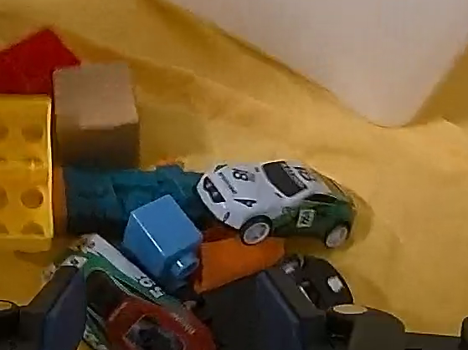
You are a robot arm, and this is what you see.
- If you crop this photo a little at a time from the bottom edge, which of the yellow brick near (x=14, y=172) or the tan cube near (x=95, y=114) gets cut off first?
1. the tan cube
2. the yellow brick
- 2.
- Which is nearer the left edge of the frame, the white toy car or the tan cube near (x=95, y=114)?
1. the tan cube
2. the white toy car
- 1.
- If this photo were flipped left to right, would the white toy car appear to the right or left of the yellow brick near (x=14, y=172)?
1. right
2. left
- 2.
- The yellow brick near (x=14, y=172) should sit in the middle of the final image. Adding canvas is not allowed, only trimming: which side, left or right?
1. left
2. right
- 2.
- Working up from the photo's lower edge, would the tan cube near (x=95, y=114) be met sooner than the white toy car?
1. no
2. yes
- 1.
